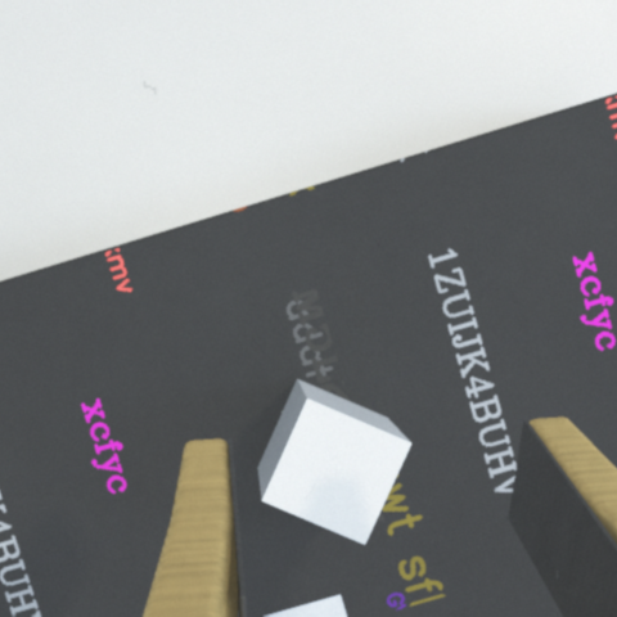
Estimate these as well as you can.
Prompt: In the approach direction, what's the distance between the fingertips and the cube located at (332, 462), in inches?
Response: 1.6

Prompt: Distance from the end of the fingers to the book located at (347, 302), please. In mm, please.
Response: 82

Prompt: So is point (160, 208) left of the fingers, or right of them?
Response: left

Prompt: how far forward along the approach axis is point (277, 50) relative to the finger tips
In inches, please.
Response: 5.6

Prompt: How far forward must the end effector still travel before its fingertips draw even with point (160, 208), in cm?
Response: 12.6

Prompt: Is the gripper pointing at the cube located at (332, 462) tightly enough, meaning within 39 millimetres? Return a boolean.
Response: true

